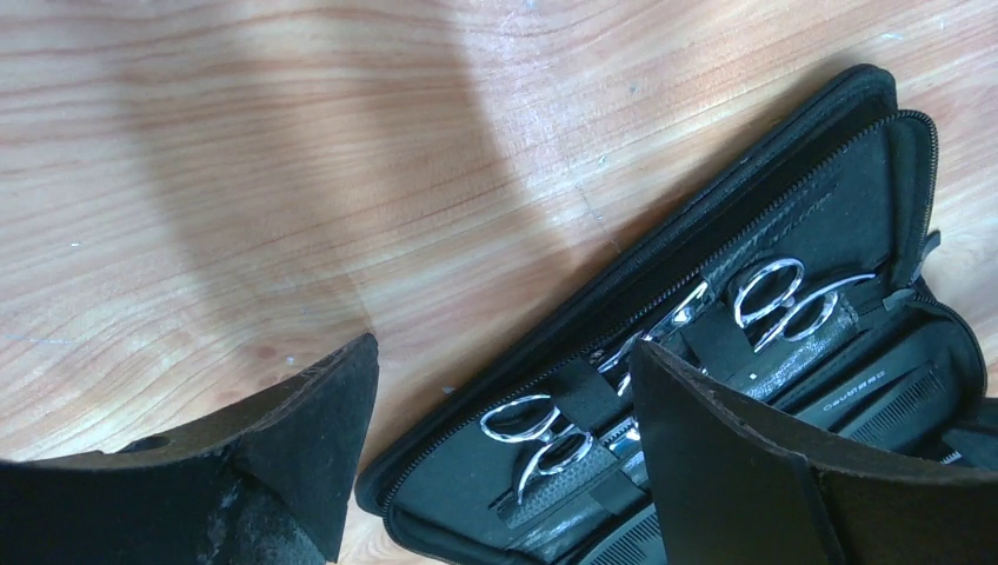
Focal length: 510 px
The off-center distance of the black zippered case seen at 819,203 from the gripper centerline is 10 centimetres right.
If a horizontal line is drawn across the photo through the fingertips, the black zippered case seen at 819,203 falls above it.
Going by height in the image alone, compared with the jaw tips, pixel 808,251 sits higher.
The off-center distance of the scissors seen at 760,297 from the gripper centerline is 9 centimetres right.
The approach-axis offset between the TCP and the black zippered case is 4 centimetres.
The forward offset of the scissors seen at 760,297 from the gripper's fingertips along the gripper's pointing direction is 3 centimetres.
